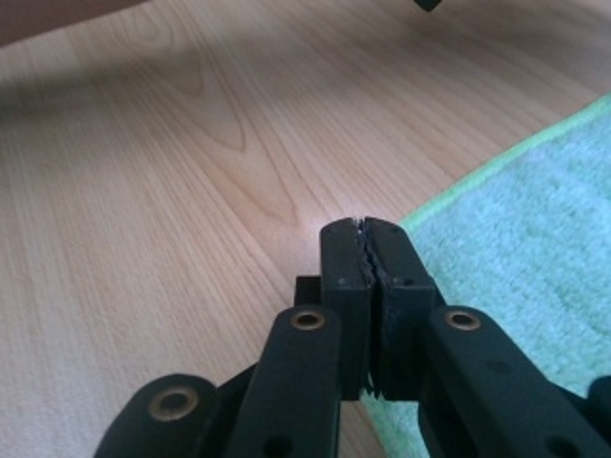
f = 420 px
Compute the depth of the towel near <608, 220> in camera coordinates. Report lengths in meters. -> 0.126 m.
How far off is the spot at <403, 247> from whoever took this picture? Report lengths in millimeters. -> 88 mm.
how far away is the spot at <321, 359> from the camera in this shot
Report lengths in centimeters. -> 6.1 cm.
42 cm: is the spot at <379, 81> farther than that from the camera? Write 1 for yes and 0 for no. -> 0
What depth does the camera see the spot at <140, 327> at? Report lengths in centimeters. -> 11.9 cm.
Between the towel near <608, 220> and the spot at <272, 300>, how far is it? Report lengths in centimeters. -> 10.8 cm.
